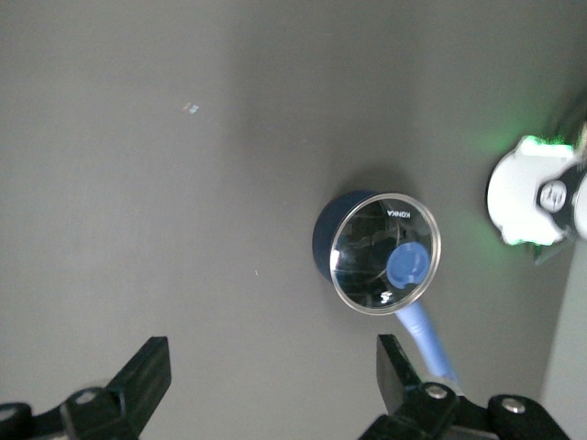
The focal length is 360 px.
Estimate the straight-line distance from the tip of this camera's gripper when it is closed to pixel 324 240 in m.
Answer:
0.331

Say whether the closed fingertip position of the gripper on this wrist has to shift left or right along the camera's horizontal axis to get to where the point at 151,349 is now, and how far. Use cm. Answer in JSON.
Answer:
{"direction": "left", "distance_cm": 4.5}

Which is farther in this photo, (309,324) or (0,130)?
(309,324)

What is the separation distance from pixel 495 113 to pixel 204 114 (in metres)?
0.476

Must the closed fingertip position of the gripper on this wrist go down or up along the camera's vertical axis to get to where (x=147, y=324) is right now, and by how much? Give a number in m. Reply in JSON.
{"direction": "down", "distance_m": 0.075}

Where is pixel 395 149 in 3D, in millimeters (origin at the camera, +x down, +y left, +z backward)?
(-114, -154, -550)

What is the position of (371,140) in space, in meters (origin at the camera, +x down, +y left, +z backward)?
(-0.125, -0.112, -0.534)

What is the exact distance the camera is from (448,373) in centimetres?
54.4

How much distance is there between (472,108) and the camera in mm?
578

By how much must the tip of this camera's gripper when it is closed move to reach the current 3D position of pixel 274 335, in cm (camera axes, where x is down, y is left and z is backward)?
(11.1, 2.3, -38.3)

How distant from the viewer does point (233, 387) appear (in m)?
0.542

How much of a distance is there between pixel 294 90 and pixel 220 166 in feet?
0.478

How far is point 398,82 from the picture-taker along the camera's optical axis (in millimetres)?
530

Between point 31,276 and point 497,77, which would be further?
point 497,77

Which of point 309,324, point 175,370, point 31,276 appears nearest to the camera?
point 31,276

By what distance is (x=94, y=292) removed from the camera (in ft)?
1.498

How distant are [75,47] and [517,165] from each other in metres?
0.664

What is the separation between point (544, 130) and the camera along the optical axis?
0.632 metres

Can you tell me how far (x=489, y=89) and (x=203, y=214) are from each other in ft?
1.644

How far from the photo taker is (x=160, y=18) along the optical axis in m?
0.421

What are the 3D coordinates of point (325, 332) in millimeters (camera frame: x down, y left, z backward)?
(176, -46, -574)

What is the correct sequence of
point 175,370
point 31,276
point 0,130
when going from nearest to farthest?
1. point 0,130
2. point 31,276
3. point 175,370

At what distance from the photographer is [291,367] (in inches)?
22.30

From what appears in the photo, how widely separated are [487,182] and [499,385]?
0.425 metres

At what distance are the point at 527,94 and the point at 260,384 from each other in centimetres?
65.9

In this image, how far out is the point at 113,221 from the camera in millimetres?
447

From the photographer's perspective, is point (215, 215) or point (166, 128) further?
point (215, 215)
